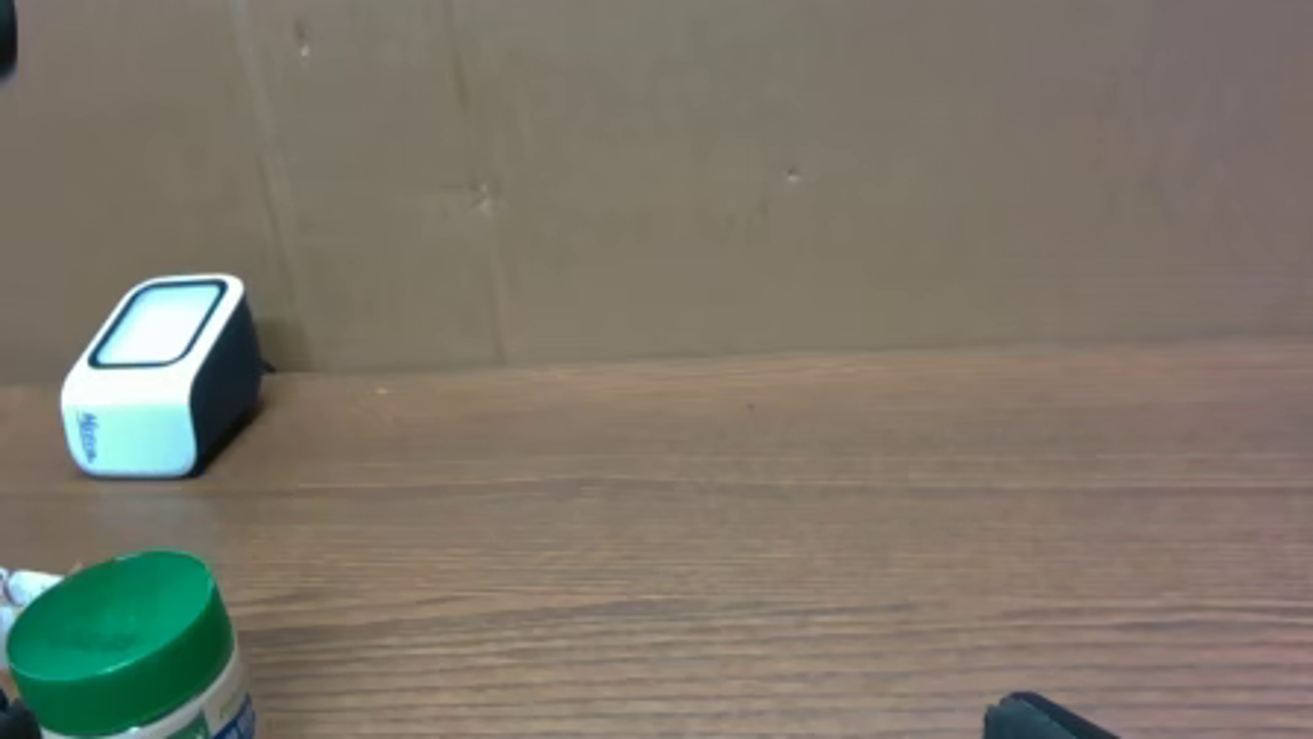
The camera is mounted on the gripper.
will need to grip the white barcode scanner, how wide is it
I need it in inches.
About 4.6 inches across.
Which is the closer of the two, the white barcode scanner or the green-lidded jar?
The green-lidded jar sits closer.
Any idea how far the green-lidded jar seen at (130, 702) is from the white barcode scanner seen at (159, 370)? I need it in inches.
That's roughly 12.4 inches.
